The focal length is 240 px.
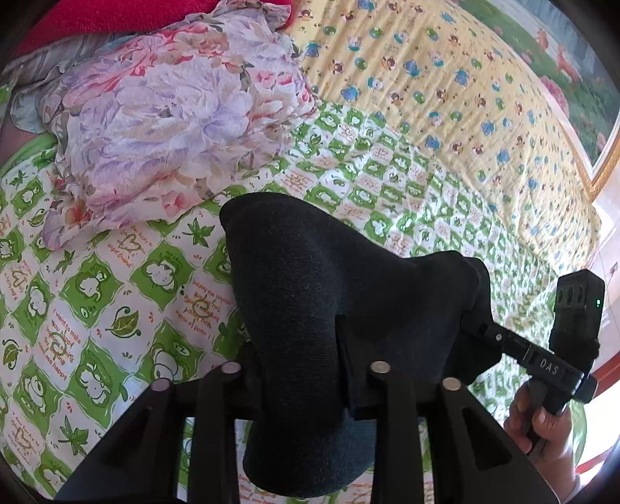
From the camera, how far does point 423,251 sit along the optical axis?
12.16 inches

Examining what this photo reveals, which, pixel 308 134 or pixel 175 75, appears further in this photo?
pixel 308 134

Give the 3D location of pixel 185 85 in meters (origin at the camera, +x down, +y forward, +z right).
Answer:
(-0.190, 0.183, -0.129)

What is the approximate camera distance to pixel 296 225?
12.0 cm

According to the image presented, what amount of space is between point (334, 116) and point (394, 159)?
13.2 cm

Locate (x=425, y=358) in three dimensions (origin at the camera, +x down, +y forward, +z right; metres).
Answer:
(0.063, 0.131, 0.078)

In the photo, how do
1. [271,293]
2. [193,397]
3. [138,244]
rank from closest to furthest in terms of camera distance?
[193,397], [271,293], [138,244]

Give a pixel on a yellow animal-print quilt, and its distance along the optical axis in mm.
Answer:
(446, 89), 314 mm

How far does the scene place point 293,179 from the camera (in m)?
0.280

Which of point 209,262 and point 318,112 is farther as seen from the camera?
point 318,112

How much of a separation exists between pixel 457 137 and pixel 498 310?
356 millimetres

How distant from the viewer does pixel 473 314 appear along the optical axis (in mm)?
167

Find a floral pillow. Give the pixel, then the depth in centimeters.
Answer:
[163, 128], 17.1 centimeters

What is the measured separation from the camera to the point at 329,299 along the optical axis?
0.346 ft

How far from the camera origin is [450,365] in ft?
0.500

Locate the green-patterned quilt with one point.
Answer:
(97,302)

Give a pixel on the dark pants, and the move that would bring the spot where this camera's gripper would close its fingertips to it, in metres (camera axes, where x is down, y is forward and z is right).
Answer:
[310, 295], offset (-0.020, -0.032, 0.003)

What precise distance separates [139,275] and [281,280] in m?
0.118

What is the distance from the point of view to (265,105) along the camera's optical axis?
0.913ft

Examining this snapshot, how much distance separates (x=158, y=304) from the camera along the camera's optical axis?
0.458ft
